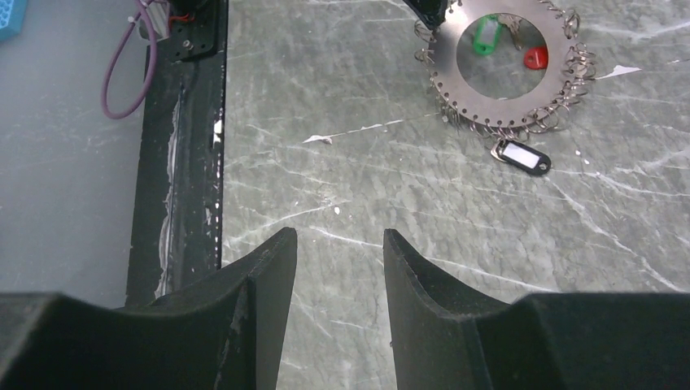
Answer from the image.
Question: Looking at a transparency of this image from its reverse side, is the red key at (538, 53) to the left or right?
Answer: left

Question: Would a gripper nudging the red key at (538, 53) straight to the image's vertical midline push it right or left?
Answer: left

Question: If one sentence says the black key tag at (511, 152) is not left of centre and another says the black key tag at (511, 152) is not right of centre, which sentence is correct, the second or the first?
Answer: the first

Question: Would a gripper nudging the black key tag at (511, 152) straight to the image's vertical midline push it left or right?
Answer: left

